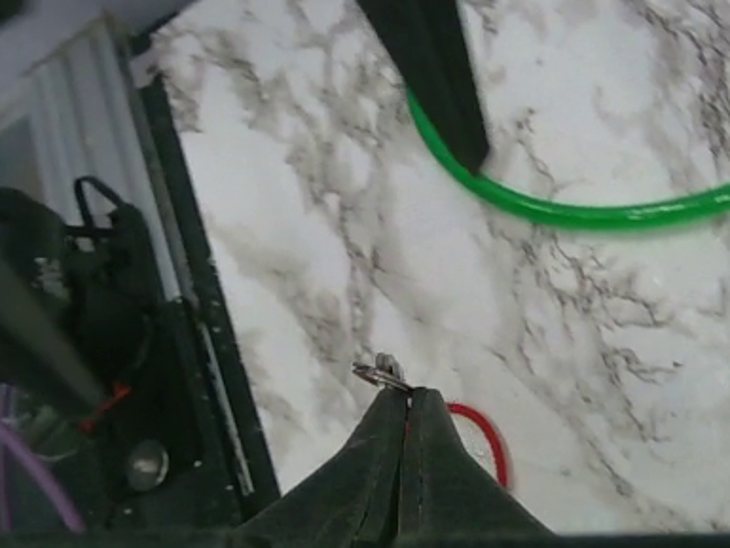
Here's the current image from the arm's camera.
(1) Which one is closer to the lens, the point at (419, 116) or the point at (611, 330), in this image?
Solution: point at (611, 330)
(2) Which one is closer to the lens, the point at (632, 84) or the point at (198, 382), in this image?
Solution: point at (632, 84)
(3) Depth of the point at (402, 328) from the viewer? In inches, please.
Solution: 16.3
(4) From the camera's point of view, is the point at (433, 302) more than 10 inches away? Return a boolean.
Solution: True
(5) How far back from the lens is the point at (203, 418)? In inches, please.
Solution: 18.0
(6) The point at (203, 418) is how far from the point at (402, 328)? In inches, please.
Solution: 5.4
